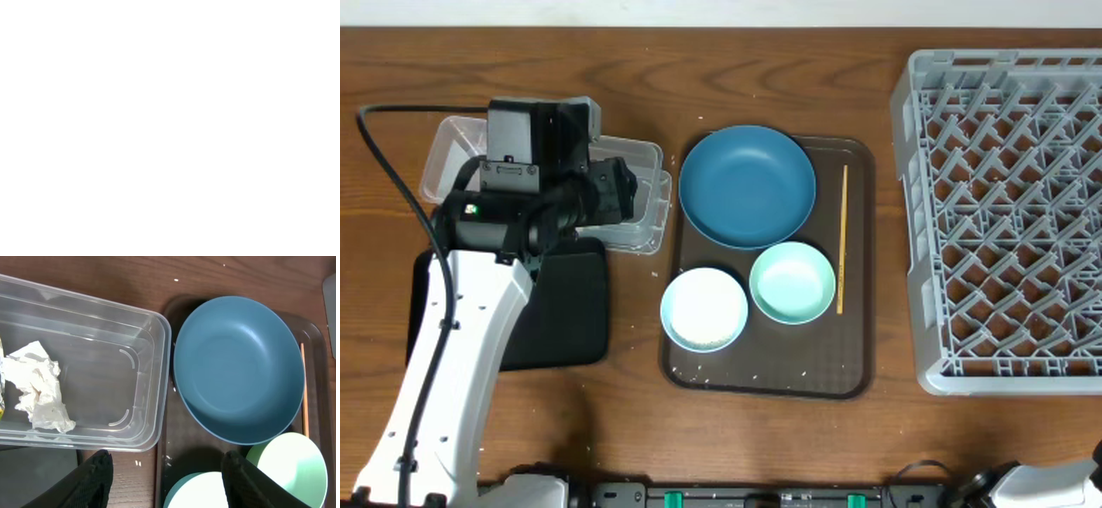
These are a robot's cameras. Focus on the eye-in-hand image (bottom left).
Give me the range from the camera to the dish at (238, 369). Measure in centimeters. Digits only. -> 35.3
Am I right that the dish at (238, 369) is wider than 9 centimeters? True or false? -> True.
